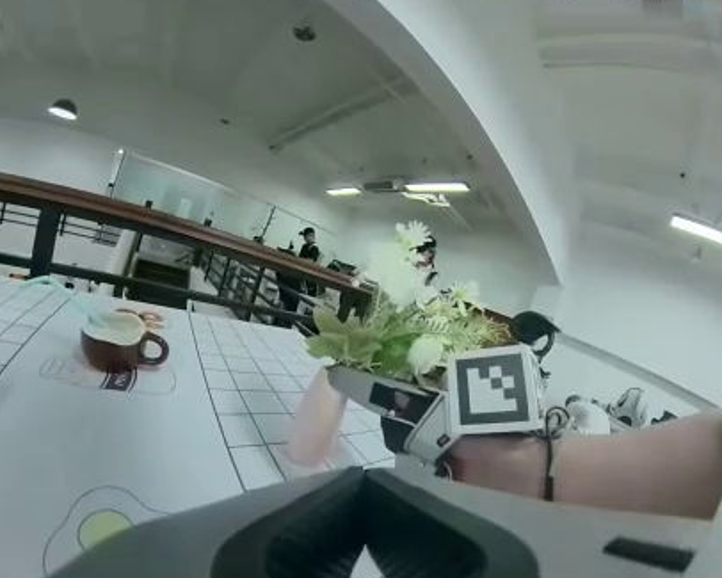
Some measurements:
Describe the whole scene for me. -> A table with a grid and egg-print cover holds a brown cup and a pink vase of white flowers and greenery. A bare forearm reaches in from the right beside a device carrying a black-and-white marker. Behind the table are a railing, people in dark clothes and a white room with ceiling lights.
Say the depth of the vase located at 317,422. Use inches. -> 11.1 in
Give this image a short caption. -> Tabletop with flowers and cup, seen from a gripper
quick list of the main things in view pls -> cup, vase, flowers, square marker, forearm, table, railing, people, ceiling lights
